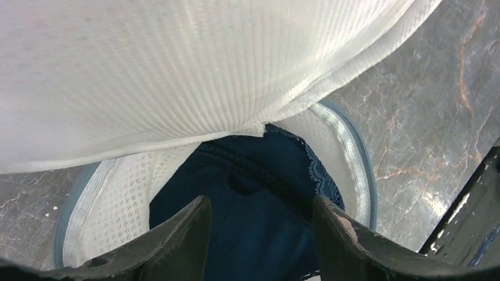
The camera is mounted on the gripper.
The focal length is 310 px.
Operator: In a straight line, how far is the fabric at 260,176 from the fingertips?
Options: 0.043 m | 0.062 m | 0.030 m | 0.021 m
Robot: 0.062 m
